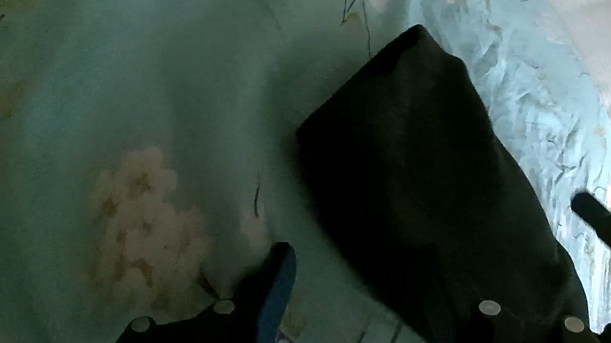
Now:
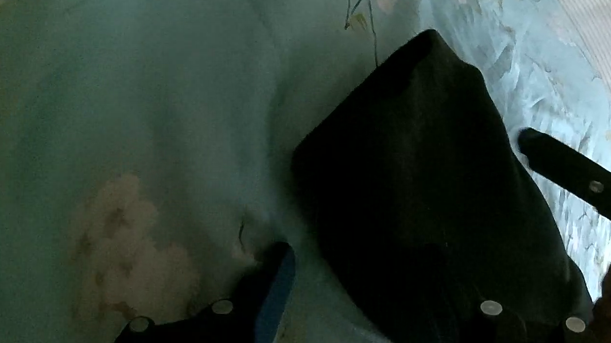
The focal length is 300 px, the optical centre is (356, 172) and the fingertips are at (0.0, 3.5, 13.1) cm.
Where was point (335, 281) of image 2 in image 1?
[335, 251]
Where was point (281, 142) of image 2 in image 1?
[286, 121]
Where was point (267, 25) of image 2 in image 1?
[272, 21]
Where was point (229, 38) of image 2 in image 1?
[238, 31]
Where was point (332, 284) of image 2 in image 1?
[333, 254]
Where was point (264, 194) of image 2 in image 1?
[272, 167]
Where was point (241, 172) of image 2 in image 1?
[251, 146]
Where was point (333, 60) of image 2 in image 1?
[331, 52]
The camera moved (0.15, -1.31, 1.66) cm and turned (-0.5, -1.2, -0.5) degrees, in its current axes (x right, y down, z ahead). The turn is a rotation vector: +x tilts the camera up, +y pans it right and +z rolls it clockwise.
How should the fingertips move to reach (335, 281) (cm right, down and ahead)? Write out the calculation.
Same point in image 1: (335, 251)
Lens distortion: too large to triangulate
Estimated depth ≈ 12.9 cm
Right of the camera ≈ -1.0 cm
Down from the camera ≈ 4.9 cm
Offset = (right, down, depth) - fingertips = (-1.0, 4.9, 12.9) - (0.0, 3.5, 13.1) = (-1.0, 1.4, -0.2) cm
Would closing now pinch that exact spot? maybe
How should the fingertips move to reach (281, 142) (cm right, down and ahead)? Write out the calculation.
Same point in image 1: (286, 121)
Lens distortion: small
Corrected for the turn = (286, 121) rotated by (0.5, 1.2, 0.5) degrees = (293, 118)
Parallax in y = 118 - 142 = -24 px
Pixels from centre = 118 - 172 = -54 px
Depth = (focal length · move down - pixels from centre · move ahead) / parallax = (300 · (-1.31) - (-54) · 1.66) / (-24) = (-393 - (-89.64)) / (-24) = -303.36 / (-24) = 12.6 cm
Right of the camera = (x - centre x) · depth / focal length = (281 - 356) · 12.6 / 300 = -3.1 cm
Down from the camera = (y - centre y) · depth / focal length = (142 - 172) · 12.6 / 300 = -1.3 cm
Offset = (right, down, depth) - fingertips = (-3.1, -1.3, 12.6) - (0.0, 3.5, 13.1) = (-3.1, -4.8, -0.5) cm
Would closing now pinch that exact spot? no
